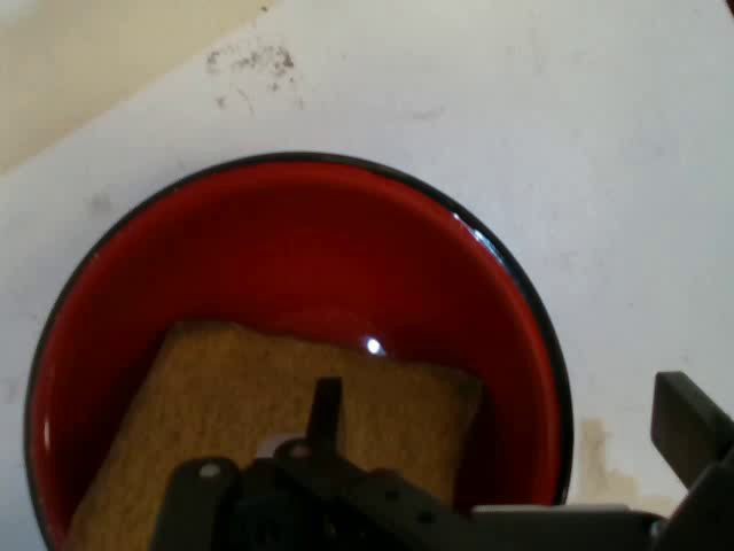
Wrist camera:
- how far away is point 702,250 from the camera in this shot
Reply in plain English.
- 250 millimetres from the camera.
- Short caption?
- Brown slab in a red bowl
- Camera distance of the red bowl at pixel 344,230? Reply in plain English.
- 227 millimetres, roughly.
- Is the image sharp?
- No, it looks somewhat soft and grainy.
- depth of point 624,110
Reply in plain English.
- Point 624,110 sits about 259 millimetres away.
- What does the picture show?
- A black gripper reaches over a black-rimmed red bowl holding a brown, flat-sided object, on a worn, stained white surface.
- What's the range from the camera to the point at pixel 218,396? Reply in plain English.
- 213 millimetres, roughly.
